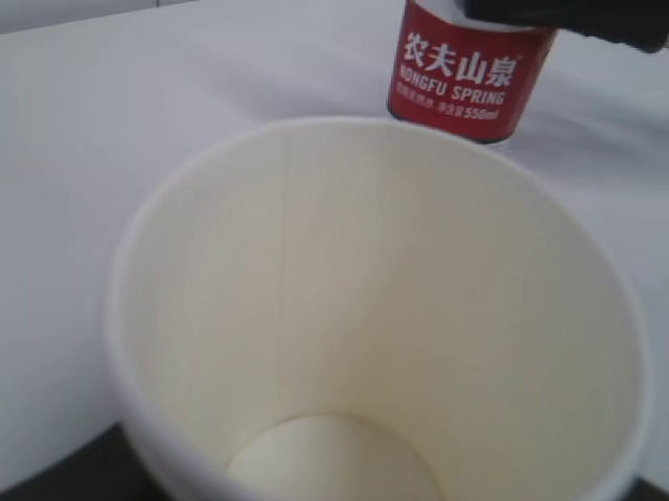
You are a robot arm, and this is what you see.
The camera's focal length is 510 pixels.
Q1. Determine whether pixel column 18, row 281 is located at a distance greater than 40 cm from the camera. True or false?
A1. False.

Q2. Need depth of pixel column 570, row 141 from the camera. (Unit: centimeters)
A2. Approx. 31.8 cm.

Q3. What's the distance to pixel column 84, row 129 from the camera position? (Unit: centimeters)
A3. Approx. 26.0 cm.

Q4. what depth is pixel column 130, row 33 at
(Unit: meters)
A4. Approx. 0.369 m.

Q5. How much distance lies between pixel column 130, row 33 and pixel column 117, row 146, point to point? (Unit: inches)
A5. Approx. 6.3 in.

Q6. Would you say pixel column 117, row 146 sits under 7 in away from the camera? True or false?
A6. False.

